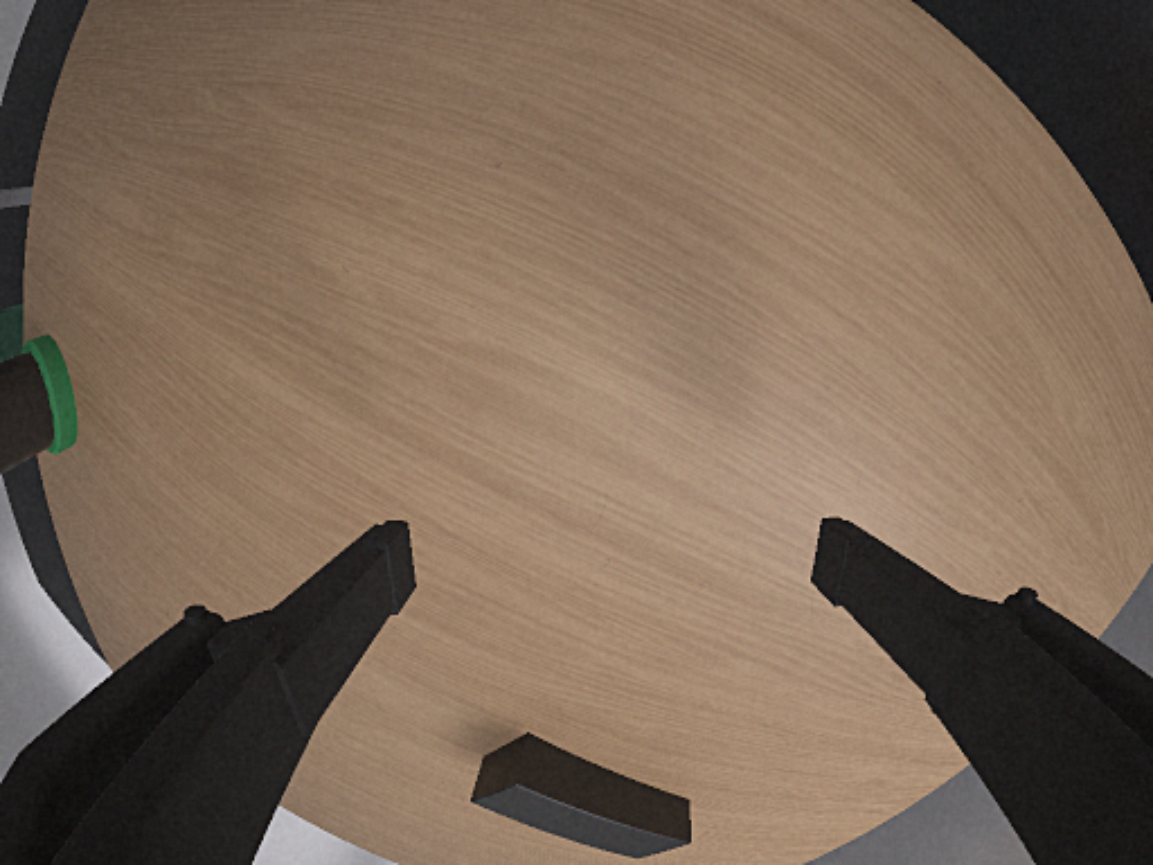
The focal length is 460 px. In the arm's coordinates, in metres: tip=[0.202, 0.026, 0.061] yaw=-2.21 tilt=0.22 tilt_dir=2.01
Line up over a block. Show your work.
Block: at (579, 800)
Going straight down, the gripper lands at: (625, 470)
Gap right in the image ≈ -0.011 m
Gap up in the image ≈ -0.193 m
Image right, in the arm's axes = (cos(yaw), sin(yaw)) = (cos(-2.21), sin(-2.21)) = (-0.597, -0.803)
Image up, in the arm's axes = (-sin(yaw), cos(yaw)) = (0.803, -0.597)
Move = gap right × image right + gap up × image up = -0.011 × (-0.597, -0.803) + (-0.193) × (0.803, -0.597) = (-0.148, 0.124) m
Target = tip + move = (0.202, 0.026) + (-0.148, 0.124) = (0.054, 0.150) m
Length of the move = √((-0.148)² + 0.124²) = 0.193 m
Already lined up (within 0.02 m)? 0.193 ≥ 0.02, so no
